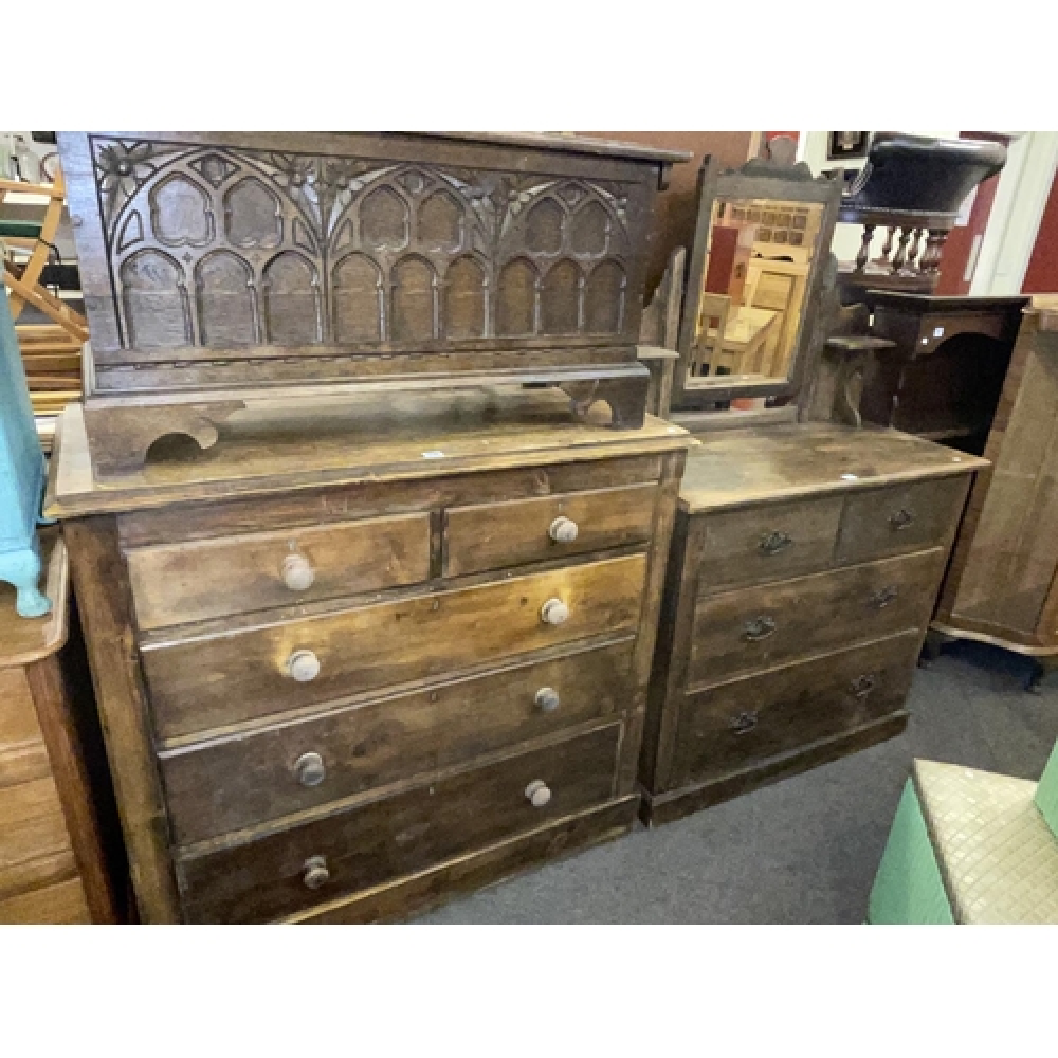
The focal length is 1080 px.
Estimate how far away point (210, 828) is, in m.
1.890
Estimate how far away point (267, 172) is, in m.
1.635
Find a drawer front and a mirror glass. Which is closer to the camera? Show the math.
Drawer front: at (384, 644), depth: about 192.3 cm
Mirror glass: at (754, 290), depth: about 249.3 cm
Depths: 192.3 < 249.3
Answer: drawer front
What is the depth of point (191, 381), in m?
1.698
